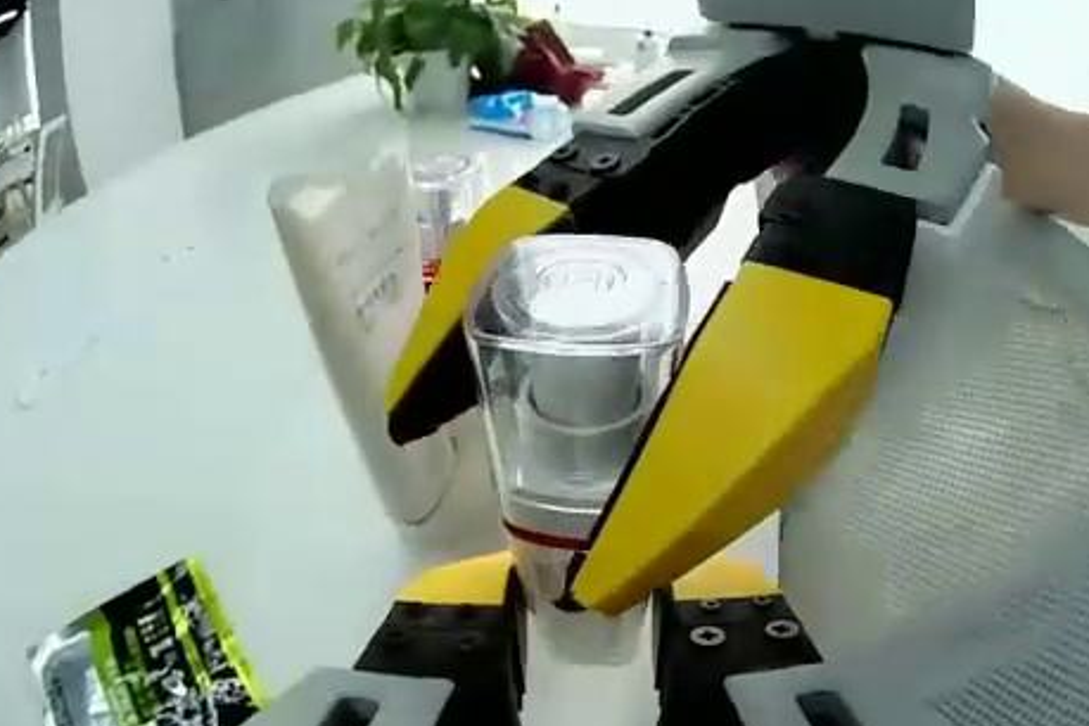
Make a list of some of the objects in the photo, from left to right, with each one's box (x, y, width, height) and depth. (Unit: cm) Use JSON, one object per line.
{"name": "white bottle", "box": [268, 159, 185, 365], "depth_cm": 12.8}
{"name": "blue white packet", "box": [467, 90, 105, 50], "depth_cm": 74.2}
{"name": "red bag", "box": [505, 21, 98, 86], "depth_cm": 89.4}
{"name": "white bottle", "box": [633, 28, 31, 46], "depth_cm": 134.7}

